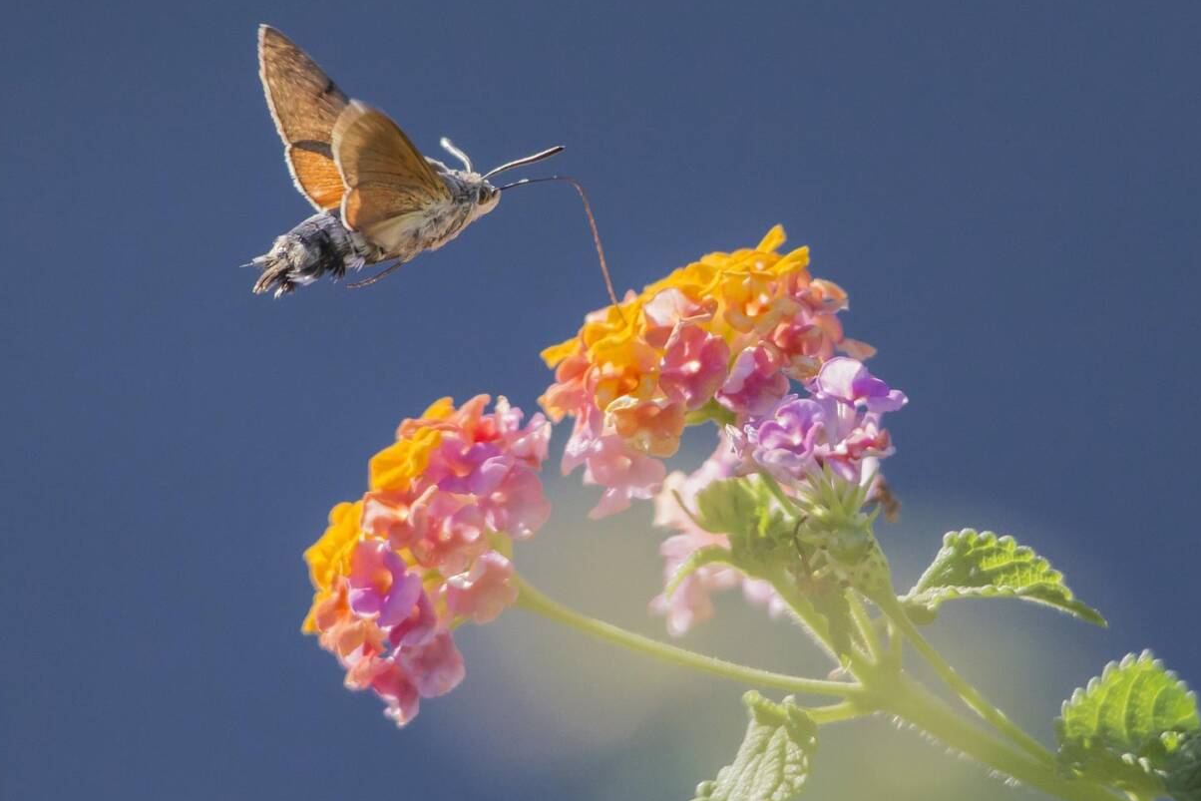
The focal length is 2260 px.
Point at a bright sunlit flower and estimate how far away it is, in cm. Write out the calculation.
Location: (427, 549)
Endpoints: (353, 686), (503, 399)
Apparent span = √((503 - 353)² + (686 - 399)²) = 324 px
Actual span ≈ 3.2 cm
Distance from the camera = focal length · actual span / apparent span = 2260 · 3.2 / 324 = 22.3 cm
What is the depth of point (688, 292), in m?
0.228
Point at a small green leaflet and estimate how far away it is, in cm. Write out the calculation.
Location: (990, 577)
Endpoints: (923, 572), (1103, 617)
Apparent span = √((1103 - 923)² + (617 - 572)²) = 186 px
Actual span ≈ 1.8 cm
Distance from the camera = focal length · actual span / apparent span = 2260 · 1.8 / 186 = 21.9 cm
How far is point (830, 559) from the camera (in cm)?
21.7
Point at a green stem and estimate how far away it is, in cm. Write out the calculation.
Location: (674, 651)
Endpoints: (518, 600), (859, 693)
Apparent span = √((859 - 518)² + (693 - 600)²) = 353 px
Actual span ≈ 3.5 cm
Distance from the camera = focal length · actual span / apparent span = 2260 · 3.5 / 353 = 22.4 cm
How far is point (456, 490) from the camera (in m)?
0.226
